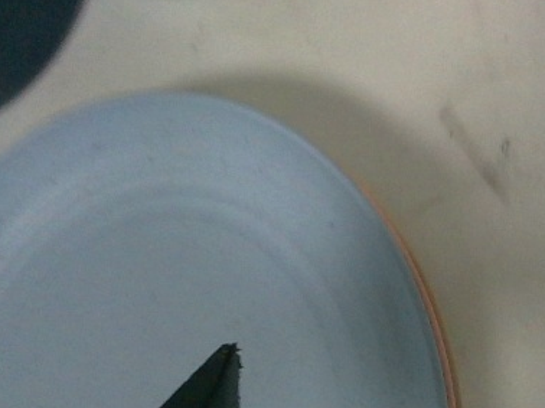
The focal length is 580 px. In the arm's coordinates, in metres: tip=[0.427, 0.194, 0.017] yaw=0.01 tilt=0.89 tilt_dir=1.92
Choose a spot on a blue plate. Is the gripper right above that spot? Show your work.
Blue plate: at (139, 316)
Going straight down, the gripper lands at: (484, 370)
Error right in the picture ≈ -0.128 m
Error up in the picture ≈ 0.020 m
Picture right, in the arm's axes = (cos(yaw), sin(yaw)) = (cos(0.01), sin(0.01)) = (1.000, 0.010)
Picture up, in the arm's axes = (-sin(yaw), cos(yaw)) = (-0.010, 1.000)
Move = error right · picture right + error up · picture up = -0.128 · (1.000, 0.010) + 0.020 · (-0.010, 1.000) = (-0.128, 0.019) m
Goal = tip + move = (0.427, 0.194) + (-0.128, 0.019) = (0.299, 0.213) m
Distance to move = √((-0.128)² + 0.019²) = 0.129 m
Lined up (within 0.02 m)? 0.129 ≥ 0.02, so no
